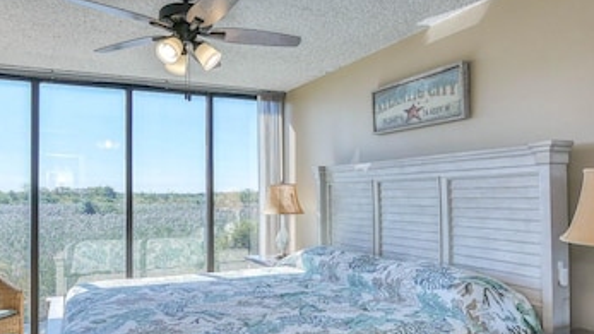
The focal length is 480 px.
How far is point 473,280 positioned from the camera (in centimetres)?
247

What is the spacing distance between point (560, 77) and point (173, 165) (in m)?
3.55

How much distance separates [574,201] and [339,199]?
1.96 metres

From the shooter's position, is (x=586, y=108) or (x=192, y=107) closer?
(x=586, y=108)

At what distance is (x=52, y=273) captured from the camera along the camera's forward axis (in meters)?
4.30

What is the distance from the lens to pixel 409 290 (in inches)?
106

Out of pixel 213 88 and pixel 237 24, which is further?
pixel 213 88

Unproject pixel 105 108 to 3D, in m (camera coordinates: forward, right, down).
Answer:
(4.63, -1.90, -0.57)

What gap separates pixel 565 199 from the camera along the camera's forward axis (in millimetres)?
2432

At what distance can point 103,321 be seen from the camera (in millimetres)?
2224

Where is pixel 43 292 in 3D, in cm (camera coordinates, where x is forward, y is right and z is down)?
(426, -237, 117)

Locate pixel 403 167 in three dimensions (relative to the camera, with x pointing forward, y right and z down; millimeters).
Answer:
(3397, 737, 8)

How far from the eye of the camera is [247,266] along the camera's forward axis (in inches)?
202

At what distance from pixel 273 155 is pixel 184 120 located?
1020 millimetres

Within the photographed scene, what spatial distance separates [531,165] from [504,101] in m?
0.54

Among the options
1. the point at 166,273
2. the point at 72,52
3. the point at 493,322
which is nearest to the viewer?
the point at 493,322

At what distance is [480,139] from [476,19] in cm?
74

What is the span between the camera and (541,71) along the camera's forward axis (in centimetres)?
270

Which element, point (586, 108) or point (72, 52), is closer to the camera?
point (586, 108)

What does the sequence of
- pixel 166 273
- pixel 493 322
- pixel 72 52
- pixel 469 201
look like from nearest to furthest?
pixel 493 322 < pixel 469 201 < pixel 72 52 < pixel 166 273

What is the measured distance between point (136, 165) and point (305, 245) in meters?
1.92

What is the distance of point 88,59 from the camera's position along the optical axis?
3.93m

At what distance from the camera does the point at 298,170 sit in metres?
5.18
